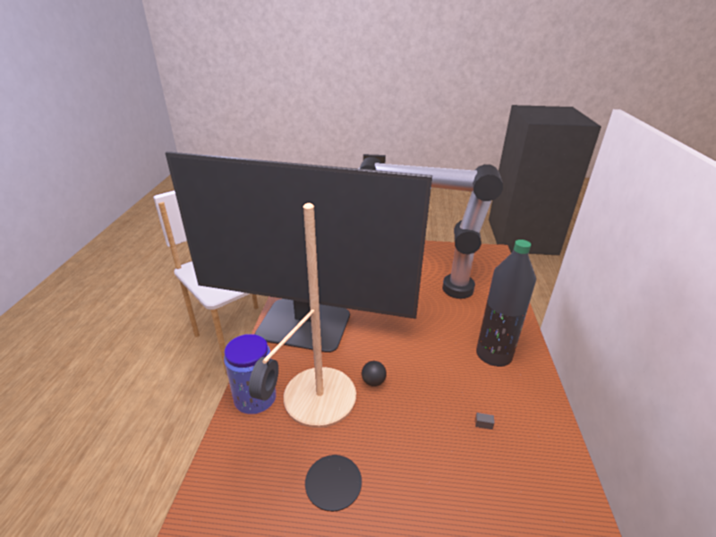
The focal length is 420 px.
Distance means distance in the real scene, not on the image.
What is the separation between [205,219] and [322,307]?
1.255 feet

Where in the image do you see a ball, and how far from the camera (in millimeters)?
(373,373), 900 millimeters

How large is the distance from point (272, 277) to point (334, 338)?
0.709ft

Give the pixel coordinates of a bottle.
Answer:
(507,307)

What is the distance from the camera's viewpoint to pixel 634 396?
1016 millimetres

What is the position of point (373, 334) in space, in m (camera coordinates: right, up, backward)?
(0.040, -0.170, -1.076)

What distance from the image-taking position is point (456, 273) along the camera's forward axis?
118.0cm

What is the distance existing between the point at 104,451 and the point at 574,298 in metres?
1.952

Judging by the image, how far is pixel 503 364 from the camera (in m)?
0.983

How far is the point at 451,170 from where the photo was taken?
1090mm

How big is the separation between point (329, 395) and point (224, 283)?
41.3cm

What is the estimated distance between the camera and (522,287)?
85.8 centimetres

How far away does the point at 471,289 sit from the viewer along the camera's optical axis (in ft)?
3.906

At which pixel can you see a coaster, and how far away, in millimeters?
[333,482], 744 millimeters

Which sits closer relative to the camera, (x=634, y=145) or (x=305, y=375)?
(x=305, y=375)

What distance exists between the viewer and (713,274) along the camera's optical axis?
790 millimetres

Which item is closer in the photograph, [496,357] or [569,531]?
[569,531]

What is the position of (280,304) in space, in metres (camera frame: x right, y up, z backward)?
(-0.215, -0.101, -1.158)

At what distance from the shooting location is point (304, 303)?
1.068 metres

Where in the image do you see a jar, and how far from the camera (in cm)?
(242, 368), 79.4 cm
